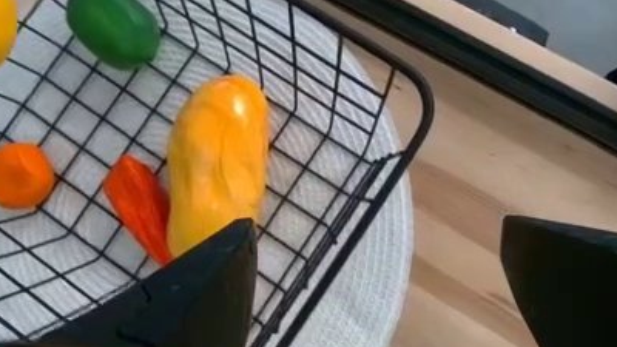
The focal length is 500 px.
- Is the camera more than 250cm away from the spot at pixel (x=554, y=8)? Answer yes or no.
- no
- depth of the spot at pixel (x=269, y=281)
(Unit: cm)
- about 34.1cm
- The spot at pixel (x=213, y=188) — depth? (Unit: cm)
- about 30.0cm
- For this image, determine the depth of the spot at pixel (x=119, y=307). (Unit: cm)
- about 6.8cm
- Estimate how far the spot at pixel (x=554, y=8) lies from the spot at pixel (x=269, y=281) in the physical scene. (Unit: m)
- about 1.173m
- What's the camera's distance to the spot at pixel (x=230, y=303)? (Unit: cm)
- about 8.7cm
